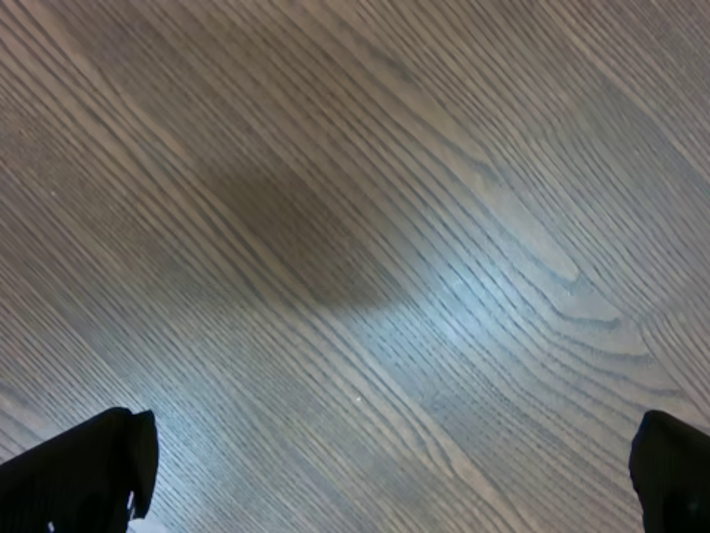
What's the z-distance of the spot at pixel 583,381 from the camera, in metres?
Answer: It's roughly 0.282 metres from the lens.
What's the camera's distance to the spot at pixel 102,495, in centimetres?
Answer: Close to 8.9 centimetres.
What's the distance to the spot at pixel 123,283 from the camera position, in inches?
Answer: Its depth is about 10.8 inches.
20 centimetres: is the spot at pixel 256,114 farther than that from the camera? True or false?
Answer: True.
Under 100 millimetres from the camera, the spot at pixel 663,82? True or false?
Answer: False.
